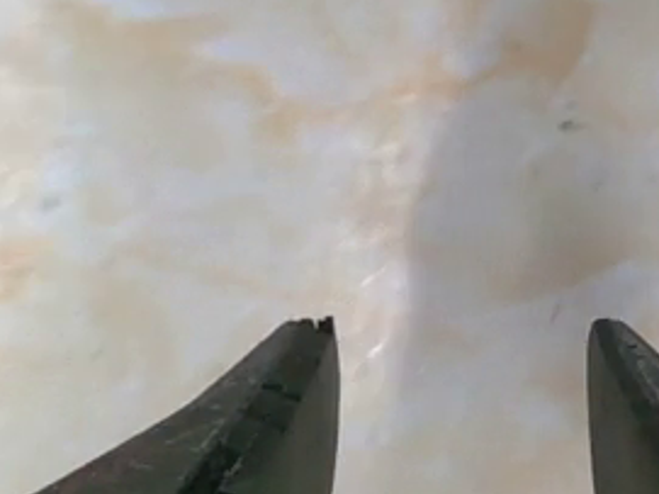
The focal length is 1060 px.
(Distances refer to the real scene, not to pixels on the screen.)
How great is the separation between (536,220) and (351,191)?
35 mm

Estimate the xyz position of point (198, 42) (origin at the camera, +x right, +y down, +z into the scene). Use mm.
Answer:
(-23, -38, 198)

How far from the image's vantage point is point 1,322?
0.219m

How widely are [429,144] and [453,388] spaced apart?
0.046 m

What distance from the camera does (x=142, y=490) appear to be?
0.090 metres

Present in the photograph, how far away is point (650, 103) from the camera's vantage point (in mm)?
181

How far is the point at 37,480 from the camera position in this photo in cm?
22.4

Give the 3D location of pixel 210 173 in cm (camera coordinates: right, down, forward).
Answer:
(-2.1, -1.4, 20.3)

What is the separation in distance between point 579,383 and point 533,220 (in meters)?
0.032

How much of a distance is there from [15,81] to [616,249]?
117mm

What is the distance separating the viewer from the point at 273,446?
0.355ft

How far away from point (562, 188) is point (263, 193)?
5.6 cm

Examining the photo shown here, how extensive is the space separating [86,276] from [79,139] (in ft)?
0.087

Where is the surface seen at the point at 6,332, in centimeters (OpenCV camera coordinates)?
(-6.2, 1.6, 21.9)

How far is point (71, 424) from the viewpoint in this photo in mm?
219

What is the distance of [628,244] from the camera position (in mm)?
187

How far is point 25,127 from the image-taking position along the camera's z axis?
20.9 centimetres

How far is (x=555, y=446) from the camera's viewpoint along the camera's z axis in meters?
0.197
